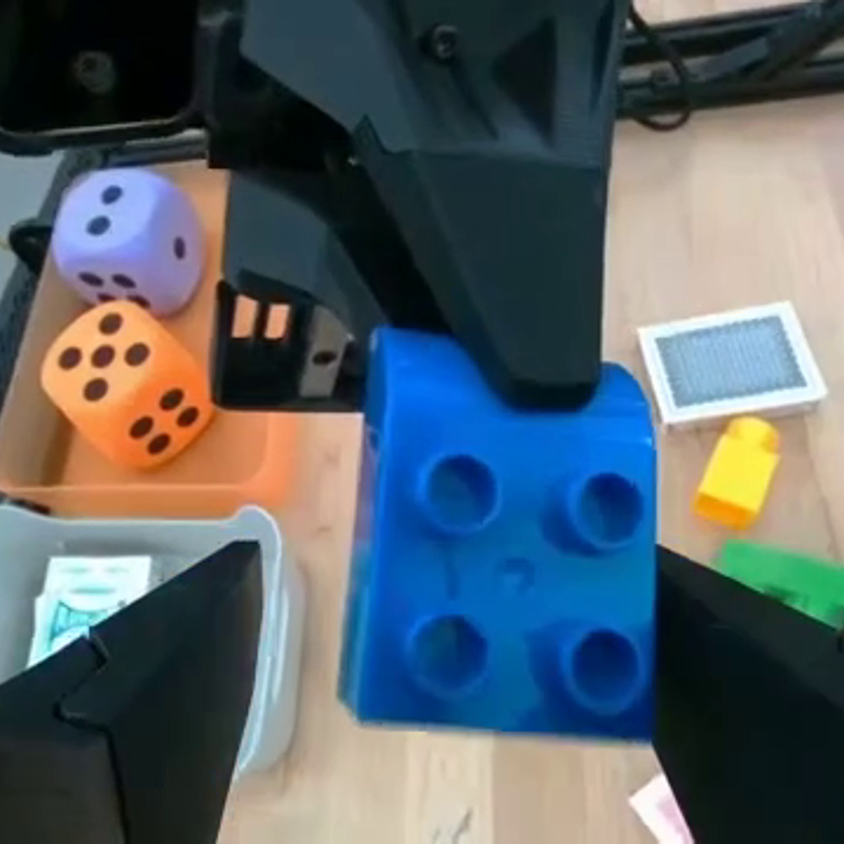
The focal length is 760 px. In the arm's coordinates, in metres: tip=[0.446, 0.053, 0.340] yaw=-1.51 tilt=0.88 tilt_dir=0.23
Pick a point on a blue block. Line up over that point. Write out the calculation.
Blue block: at (505, 540)
Spot straight below the gripper: (427, 562)
Gap right in the picture ≈ 0.012 m
Gap up in the picture ≈ -0.007 m, ignoring height (the point only appears above the landing spot because of the viewpoint)
Picture right, in the arm's axes = (cos(yaw), sin(yaw)) = (cos(-1.51), sin(-1.51)) = (0.061, -0.998)
Picture up, in the arm's axes = (-sin(yaw), cos(yaw)) = (0.998, 0.061)
Move = gap right × picture right + gap up × picture up = 0.012 × (0.061, -0.998) + (-0.007) × (0.998, 0.061) = (-0.006, -0.012) m
Goal = tip + move = (0.446, 0.053) + (-0.006, -0.012) = (0.440, 0.041) m
Length of the move = √((-0.006)² + (-0.012)²) = 0.013 m
Lined up before the move (within 0.02 m)? 0.013 < 0.02, so yes
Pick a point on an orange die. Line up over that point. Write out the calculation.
Orange die: at (130, 385)
Spot straight below the gripper: (427, 562)
Gap right in the picture ≈ -0.200 m
Gap up in the picture ≈ 0.208 m
Picture right, in the arm's axes = (cos(yaw), sin(yaw)) = (cos(-1.51), sin(-1.51)) = (0.061, -0.998)
Picture up, in the arm's axes = (-sin(yaw), cos(yaw)) = (0.998, 0.061)
Move = gap right × picture right + gap up × picture up = -0.200 × (0.061, -0.998) + 0.208 × (0.998, 0.061) = (0.195, 0.212) m
Goal = tip + move = (0.446, 0.053) + (0.195, 0.212) = (0.641, 0.265) m
Length of the move = √(0.195² + 0.212²) = 0.288 m
Lined up before the move (within 0.02 m)? 0.288 ≥ 0.02, so no
